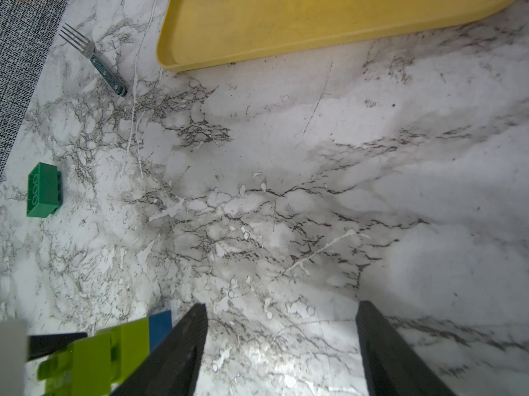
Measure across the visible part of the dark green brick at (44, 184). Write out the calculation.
True size ≈ 7.1 cm
Endpoints: (43, 217), (46, 163)
Size in the image = √((46 − 43)² + (217 − 163)²) = 54 px
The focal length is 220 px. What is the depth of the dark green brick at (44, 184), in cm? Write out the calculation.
Distance = focal length × true size / size in the image = 220 × 7.1 / 54 = 28.9 cm
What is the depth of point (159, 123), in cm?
24.4
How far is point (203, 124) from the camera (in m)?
0.212
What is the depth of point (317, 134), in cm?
15.8
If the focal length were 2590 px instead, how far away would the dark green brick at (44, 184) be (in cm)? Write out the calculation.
Distance = focal length × true size / size in the image = 2590 × 7.1 / 54 = 340.5 cm
